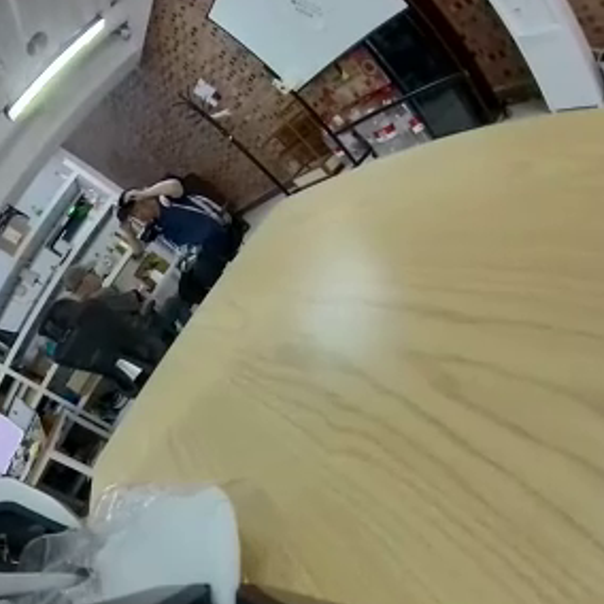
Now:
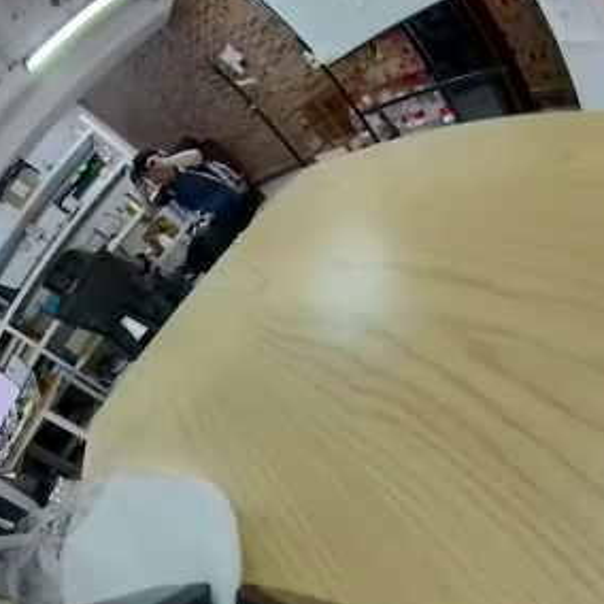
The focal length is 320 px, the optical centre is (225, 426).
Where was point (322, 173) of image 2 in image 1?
[298, 205]
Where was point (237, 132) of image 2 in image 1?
[217, 164]
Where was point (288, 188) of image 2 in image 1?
[268, 219]
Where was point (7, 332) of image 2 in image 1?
[9, 376]
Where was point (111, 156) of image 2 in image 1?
[98, 197]
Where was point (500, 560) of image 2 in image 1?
[467, 584]
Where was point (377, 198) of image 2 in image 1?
[346, 230]
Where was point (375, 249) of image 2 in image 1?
[345, 283]
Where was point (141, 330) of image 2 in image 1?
[136, 370]
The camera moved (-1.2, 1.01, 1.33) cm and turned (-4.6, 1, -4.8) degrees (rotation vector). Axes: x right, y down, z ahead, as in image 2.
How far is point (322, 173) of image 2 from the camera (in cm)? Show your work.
Same point in image 1: (298, 205)
Lens distortion: too large to triangulate
Estimated depth ~ 38.7 cm
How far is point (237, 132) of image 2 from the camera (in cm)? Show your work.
Same point in image 1: (217, 164)
Lens distortion: too large to triangulate
Estimated depth ~ 345.3 cm
